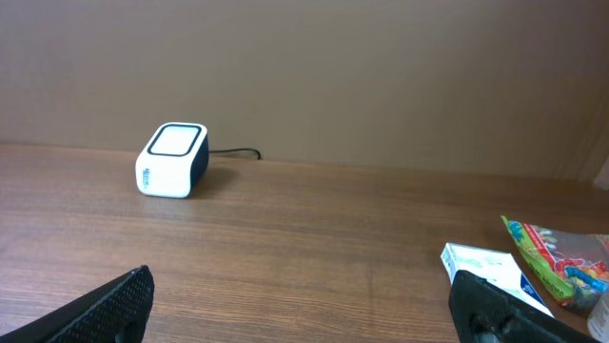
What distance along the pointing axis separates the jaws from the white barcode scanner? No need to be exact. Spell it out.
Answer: thirty-seven centimetres
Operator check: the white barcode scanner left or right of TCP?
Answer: left
